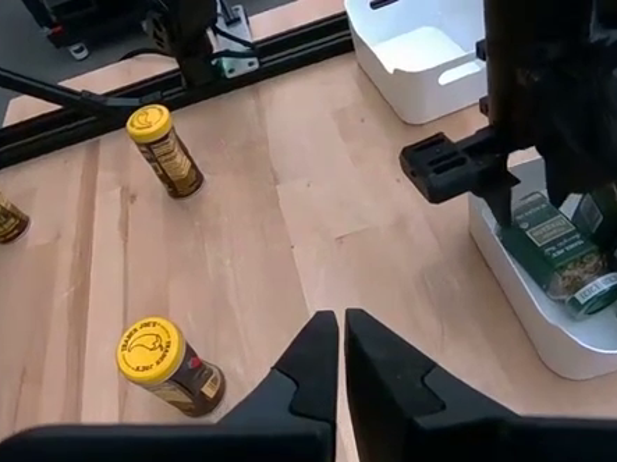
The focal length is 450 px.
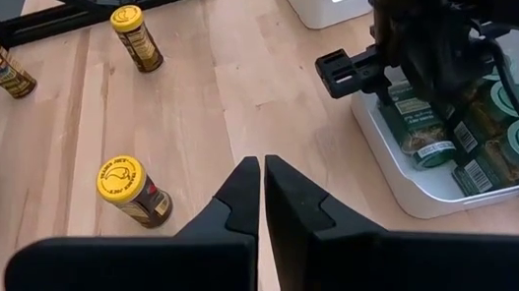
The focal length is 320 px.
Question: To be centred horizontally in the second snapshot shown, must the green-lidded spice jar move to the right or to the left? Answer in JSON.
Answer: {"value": "left"}

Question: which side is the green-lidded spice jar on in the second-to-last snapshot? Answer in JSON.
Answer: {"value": "right"}

